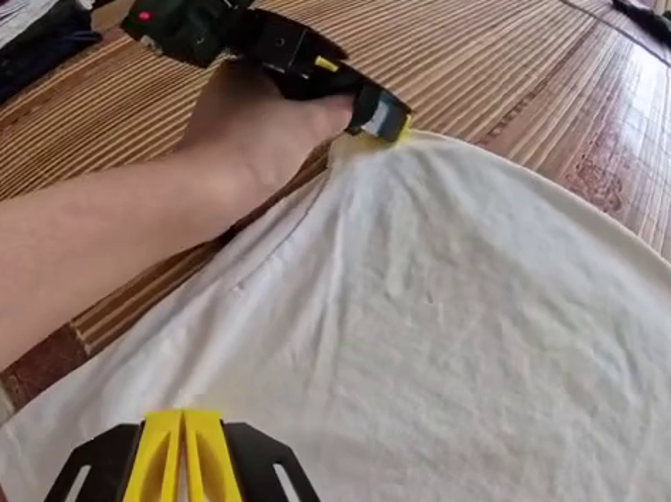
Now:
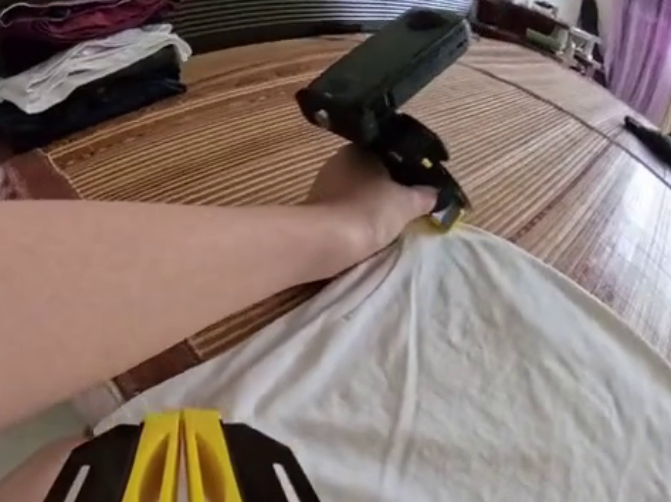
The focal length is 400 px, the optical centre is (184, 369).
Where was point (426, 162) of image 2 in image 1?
[329, 66]
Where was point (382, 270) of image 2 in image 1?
[300, 209]
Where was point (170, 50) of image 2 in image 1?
[69, 1]
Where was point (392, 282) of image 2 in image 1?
[310, 224]
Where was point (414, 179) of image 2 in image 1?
[315, 91]
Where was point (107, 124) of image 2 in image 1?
[15, 97]
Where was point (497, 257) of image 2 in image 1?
[459, 169]
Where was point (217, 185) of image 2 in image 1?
[115, 141]
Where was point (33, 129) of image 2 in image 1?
out of view
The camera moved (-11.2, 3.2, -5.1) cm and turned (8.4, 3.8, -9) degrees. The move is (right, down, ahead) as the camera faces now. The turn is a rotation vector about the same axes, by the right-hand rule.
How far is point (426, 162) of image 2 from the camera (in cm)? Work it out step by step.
In image 1: (329, 66)
Lens distortion: too large to triangulate
Estimated depth ≈ 28.6 cm
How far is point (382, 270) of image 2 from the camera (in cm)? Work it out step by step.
In image 1: (300, 209)
Lens distortion: too large to triangulate
Estimated depth ≈ 36.6 cm
